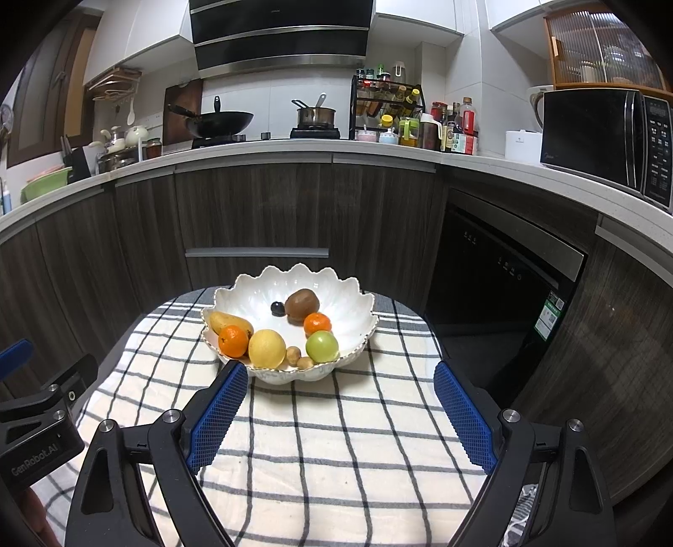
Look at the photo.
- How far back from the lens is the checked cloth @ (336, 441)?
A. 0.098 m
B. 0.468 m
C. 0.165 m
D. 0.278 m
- D
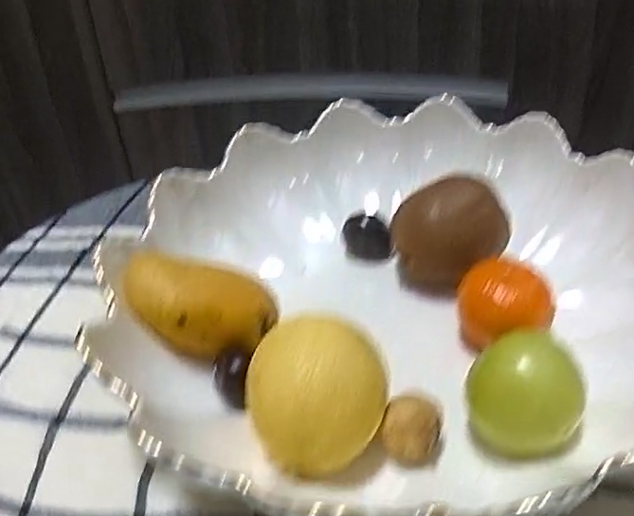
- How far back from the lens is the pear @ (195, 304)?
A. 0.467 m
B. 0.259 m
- B
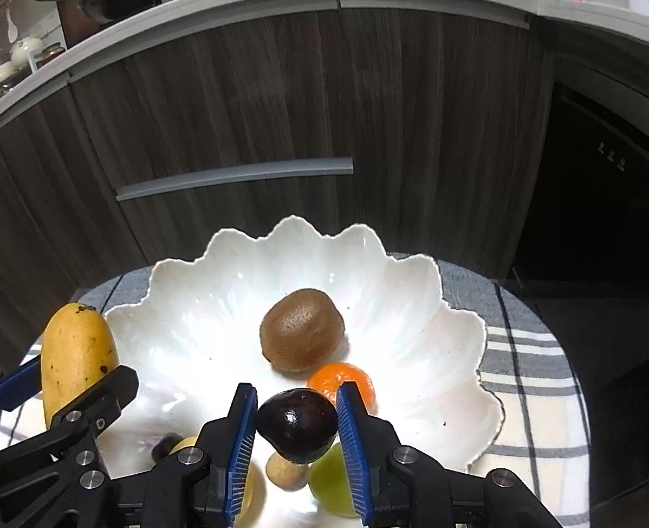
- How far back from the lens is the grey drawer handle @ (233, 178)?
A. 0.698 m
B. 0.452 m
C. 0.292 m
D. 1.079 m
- A
